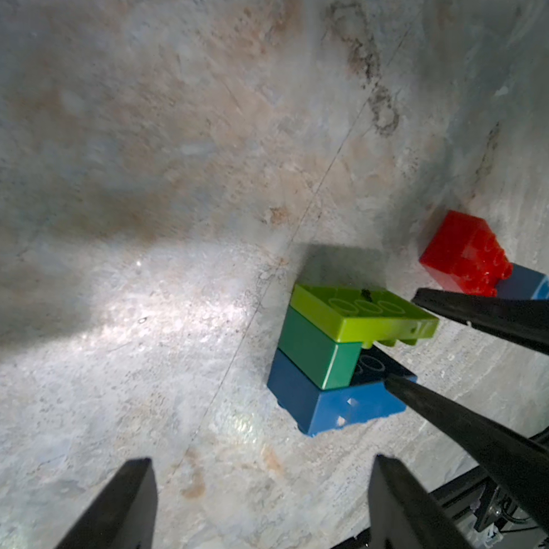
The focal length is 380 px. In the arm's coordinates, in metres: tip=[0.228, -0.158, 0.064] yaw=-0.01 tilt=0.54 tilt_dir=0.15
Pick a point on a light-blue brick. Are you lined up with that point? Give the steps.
Light-blue brick: at (534, 285)
Where the gripper would land: (181, 351)
Error right in the image ≈ 0.182 m
Error up in the image ≈ -0.002 m
Image right, in the arm's axes = (cos(yaw), sin(yaw)) = (cos(-0.01), sin(-0.01)) = (1.000, -0.010)
Image up, in the arm's axes = (-sin(yaw), cos(yaw)) = (0.010, 1.000)
Move = error right × image right + error up × image up = 0.182 × (1.000, -0.010) + (-0.002) × (0.010, 1.000) = (0.182, -0.004) m
Goal = tip + move = (0.228, -0.158) + (0.182, -0.004) = (0.410, -0.162) m
Length of the move = √(0.182² + (-0.004)²) = 0.182 m
Lined up (within 0.02 m)? 0.182 ≥ 0.02, so no
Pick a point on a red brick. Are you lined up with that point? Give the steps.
Red brick: at (461, 251)
Where the gripper would land: (181, 351)
Error right in the image ≈ 0.142 m
Error up in the image ≈ 0.016 m
Image right, in the arm's axes = (cos(yaw), sin(yaw)) = (cos(-0.01), sin(-0.01)) = (1.000, -0.010)
Image up, in the arm's axes = (-sin(yaw), cos(yaw)) = (0.010, 1.000)
Move = error right × image right + error up × image up = 0.142 × (1.000, -0.010) + 0.016 × (0.010, 1.000) = (0.142, 0.015) m
Goal = tip + move = (0.228, -0.158) + (0.142, 0.015) = (0.370, -0.143) m
Length of the move = √(0.142² + 0.015²) = 0.143 m
Lined up (within 0.02 m)? 0.143 ≥ 0.02, so no
